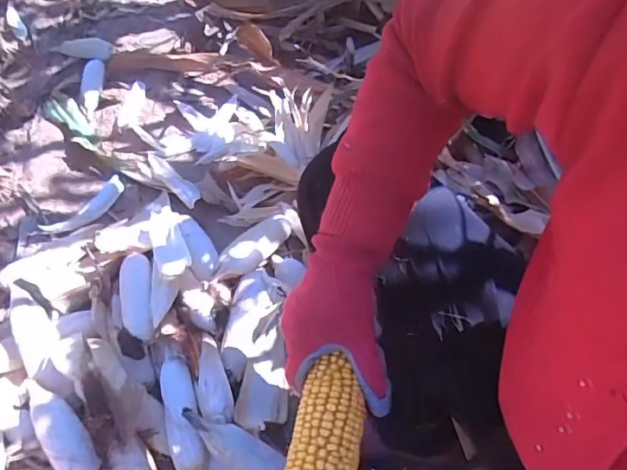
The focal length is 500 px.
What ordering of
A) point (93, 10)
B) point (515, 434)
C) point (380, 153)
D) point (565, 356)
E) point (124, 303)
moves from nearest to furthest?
point (565, 356)
point (515, 434)
point (380, 153)
point (124, 303)
point (93, 10)

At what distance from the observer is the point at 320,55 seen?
4.267 feet

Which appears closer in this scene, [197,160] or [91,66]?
[197,160]

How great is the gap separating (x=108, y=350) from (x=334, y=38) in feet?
3.103

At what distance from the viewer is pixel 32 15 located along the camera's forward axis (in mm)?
1520

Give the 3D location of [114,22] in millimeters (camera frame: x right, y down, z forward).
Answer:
(-622, -662, 1481)

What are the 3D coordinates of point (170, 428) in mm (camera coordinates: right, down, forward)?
(-190, 255, 662)

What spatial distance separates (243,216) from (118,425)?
0.420 m

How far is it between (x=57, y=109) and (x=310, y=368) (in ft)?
3.469

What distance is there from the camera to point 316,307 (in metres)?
0.402

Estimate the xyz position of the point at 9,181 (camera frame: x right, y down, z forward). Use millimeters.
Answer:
(-666, -117, 1041)

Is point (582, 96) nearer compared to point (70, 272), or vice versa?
point (582, 96)

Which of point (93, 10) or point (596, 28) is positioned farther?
point (93, 10)

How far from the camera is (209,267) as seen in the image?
84.9 centimetres

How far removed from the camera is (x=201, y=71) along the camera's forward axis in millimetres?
1241

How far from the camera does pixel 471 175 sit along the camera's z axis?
832 mm

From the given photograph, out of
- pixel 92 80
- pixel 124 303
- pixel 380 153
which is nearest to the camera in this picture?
pixel 380 153

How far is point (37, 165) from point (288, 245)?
610 millimetres

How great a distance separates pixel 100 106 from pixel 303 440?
42.76 inches

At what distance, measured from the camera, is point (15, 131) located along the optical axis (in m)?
1.142

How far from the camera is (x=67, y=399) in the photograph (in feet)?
2.354

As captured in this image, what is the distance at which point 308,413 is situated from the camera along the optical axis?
0.385 meters
